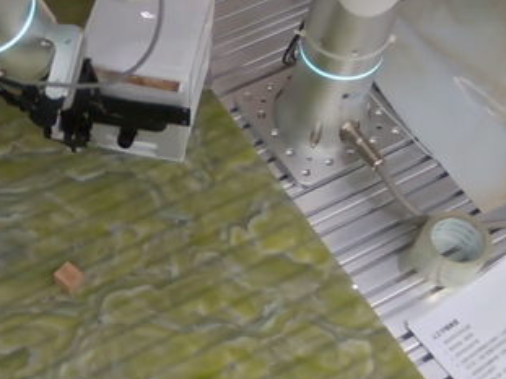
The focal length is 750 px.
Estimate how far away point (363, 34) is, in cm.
103.9
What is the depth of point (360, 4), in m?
0.991
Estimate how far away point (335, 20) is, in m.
1.030
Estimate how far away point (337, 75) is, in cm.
110.9
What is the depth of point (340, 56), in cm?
107.6
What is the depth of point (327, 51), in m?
1.079
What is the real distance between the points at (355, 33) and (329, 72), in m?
0.086
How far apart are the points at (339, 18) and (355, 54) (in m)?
0.069
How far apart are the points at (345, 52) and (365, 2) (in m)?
0.094
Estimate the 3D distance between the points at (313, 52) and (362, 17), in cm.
10.7
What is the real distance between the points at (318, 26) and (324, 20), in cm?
2.0
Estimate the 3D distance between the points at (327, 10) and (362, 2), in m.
0.055
